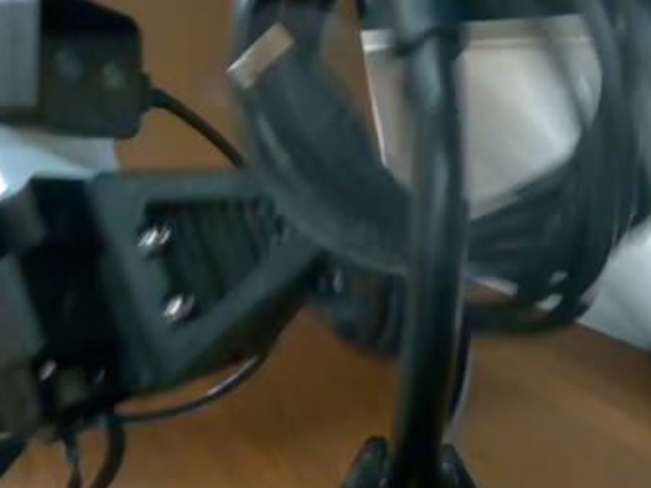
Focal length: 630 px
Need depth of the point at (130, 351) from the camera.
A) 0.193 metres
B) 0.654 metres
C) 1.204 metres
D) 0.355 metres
A
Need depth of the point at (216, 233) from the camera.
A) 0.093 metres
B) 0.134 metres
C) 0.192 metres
C
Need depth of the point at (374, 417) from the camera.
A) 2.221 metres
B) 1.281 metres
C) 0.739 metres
C
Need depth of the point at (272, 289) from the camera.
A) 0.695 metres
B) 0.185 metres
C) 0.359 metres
B
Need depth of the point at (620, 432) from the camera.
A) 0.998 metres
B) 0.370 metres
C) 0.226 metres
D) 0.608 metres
D
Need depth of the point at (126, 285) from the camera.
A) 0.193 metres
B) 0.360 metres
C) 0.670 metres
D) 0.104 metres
A
